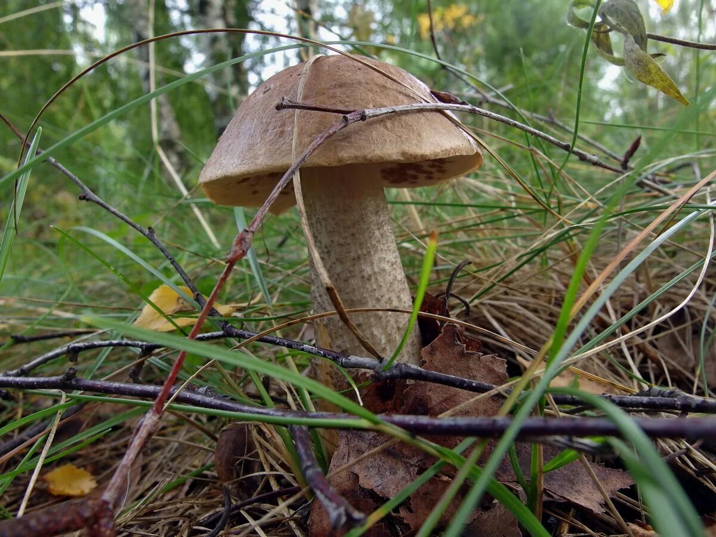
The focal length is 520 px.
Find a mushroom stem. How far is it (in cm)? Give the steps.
Position in the image: (357, 259)
Edge pixels: (333, 167), (380, 354)
Apparent size = sqrt((380 - 333)**2 + (354 - 167)**2) = 193 px
Real size ~ 6.6 cm
Distance from the camera = focal length * real size / apparent size = 520 * 6.6 / 193 = 17.8 cm
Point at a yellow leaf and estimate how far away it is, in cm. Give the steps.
Position in the image: (171, 308)
Edge pixels: (139, 314), (233, 306)
Apparent size = sqrt((233 - 139)**2 + (314 - 306)**2) = 94 px
Real size ~ 3.7 cm
Distance from the camera = focal length * real size / apparent size = 520 * 3.7 / 94 = 20.5 cm
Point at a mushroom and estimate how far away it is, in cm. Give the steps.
Position in the image: (343, 181)
Edge pixels: (315, 58), (398, 359)
Apparent size = sqrt((398 - 315)**2 + (359 - 58)**2) = 312 px
Real size ~ 10.4 cm
Distance from the camera = focal length * real size / apparent size = 520 * 10.4 / 312 = 17.3 cm
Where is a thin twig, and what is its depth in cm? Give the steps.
Position in the image: (451, 108)
Edge pixels: (282, 99), (620, 168)
Apparent size = sqrt((620 - 282)**2 + (168 - 99)**2) = 345 px
Real size ~ 10.4 cm
Distance from the camera = focal length * real size / apparent size = 520 * 10.4 / 345 = 15.7 cm
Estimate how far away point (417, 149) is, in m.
0.146
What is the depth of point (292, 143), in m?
0.144
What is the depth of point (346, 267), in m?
0.179
